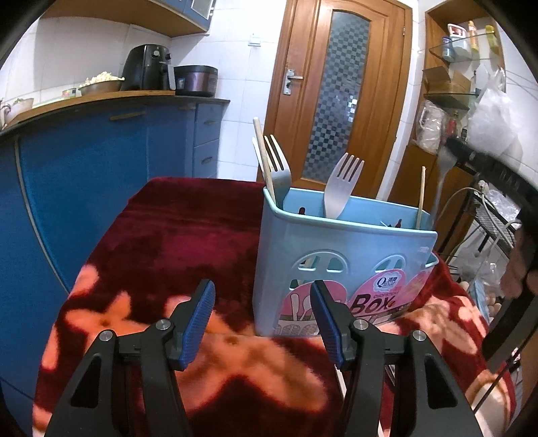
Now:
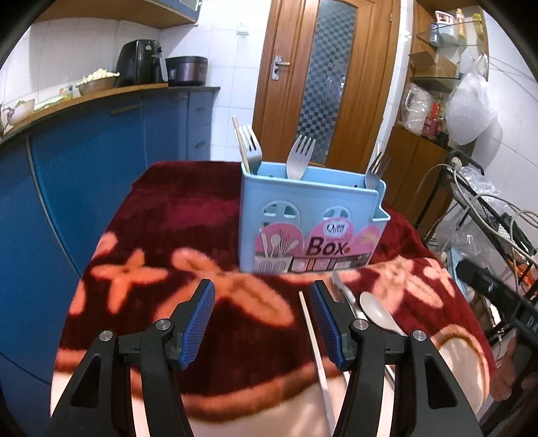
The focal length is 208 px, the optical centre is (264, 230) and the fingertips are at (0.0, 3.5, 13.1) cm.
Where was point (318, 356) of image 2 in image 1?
out of view
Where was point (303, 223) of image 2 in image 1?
[350, 279]
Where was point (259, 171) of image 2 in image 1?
[287, 200]
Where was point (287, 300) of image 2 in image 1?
[320, 374]
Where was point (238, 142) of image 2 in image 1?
[260, 157]
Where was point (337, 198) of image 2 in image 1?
[393, 244]
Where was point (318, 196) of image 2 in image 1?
[373, 243]
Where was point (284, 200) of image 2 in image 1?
[331, 251]
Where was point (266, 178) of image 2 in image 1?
[309, 217]
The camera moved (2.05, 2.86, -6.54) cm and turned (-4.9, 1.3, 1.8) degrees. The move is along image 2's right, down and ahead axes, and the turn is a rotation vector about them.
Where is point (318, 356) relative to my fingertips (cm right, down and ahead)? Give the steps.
Match in image 1: out of view, so can't triangulate
Estimated depth ≈ 15.4 cm
Right of the camera ≈ 4.7 cm
Down from the camera ≈ 11.1 cm
Offset = (right, down, depth) - fingertips = (4.7, 11.1, 15.4) - (0.0, 3.5, 13.1) = (4.7, 7.6, 2.3) cm
Between the fingers? no
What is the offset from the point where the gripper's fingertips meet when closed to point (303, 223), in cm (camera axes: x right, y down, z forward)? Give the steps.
Match in image 1: (350, 279)
Lens distortion: too large to triangulate
Estimated depth ≈ 20.6 cm
Right of the camera = (x - centre x) × depth / focal length = (303 - 264) × 20.6 / 208 = 3.9 cm
Down from the camera = (y - centre y) × depth / focal length = (223 - 230) × 20.6 / 208 = -0.7 cm
Offset = (right, down, depth) - fingertips = (3.9, -0.7, 20.6) - (0.0, 3.5, 13.1) = (3.9, -4.2, 7.5) cm
Between the fingers? no
